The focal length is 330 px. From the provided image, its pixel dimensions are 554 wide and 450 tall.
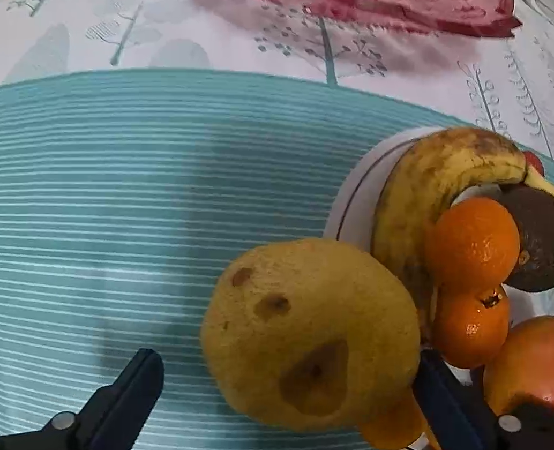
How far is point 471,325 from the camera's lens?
11.2 centimetres

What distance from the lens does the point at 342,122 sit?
0.559ft

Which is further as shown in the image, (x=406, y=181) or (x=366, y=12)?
(x=406, y=181)

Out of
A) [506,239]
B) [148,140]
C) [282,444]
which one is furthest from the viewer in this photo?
[148,140]

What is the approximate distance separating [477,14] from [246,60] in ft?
0.532

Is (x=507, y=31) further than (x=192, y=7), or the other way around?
(x=192, y=7)

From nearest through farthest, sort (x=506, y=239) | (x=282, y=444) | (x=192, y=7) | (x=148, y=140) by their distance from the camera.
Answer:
(x=506, y=239), (x=282, y=444), (x=148, y=140), (x=192, y=7)

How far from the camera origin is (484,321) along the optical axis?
112mm

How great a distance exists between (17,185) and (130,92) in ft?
0.255

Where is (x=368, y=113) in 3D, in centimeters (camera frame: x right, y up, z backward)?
(5.2, 6.5, -17.6)

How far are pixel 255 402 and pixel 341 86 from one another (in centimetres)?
16.8

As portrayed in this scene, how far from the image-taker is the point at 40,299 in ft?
0.397

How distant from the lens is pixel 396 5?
0.107 m

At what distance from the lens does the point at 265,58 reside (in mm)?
175

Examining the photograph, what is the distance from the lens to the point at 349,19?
0.144 m

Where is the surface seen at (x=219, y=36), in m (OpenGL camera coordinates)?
(-0.035, 0.116, -0.176)

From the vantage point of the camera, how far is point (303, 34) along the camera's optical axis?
0.187 m

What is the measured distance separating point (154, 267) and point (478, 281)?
12.7 centimetres

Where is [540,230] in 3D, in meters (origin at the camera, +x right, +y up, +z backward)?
(0.116, 0.001, -0.111)

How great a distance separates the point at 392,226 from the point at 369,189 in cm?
3.6

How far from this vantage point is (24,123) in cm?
14.1

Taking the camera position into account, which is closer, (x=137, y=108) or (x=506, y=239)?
(x=506, y=239)
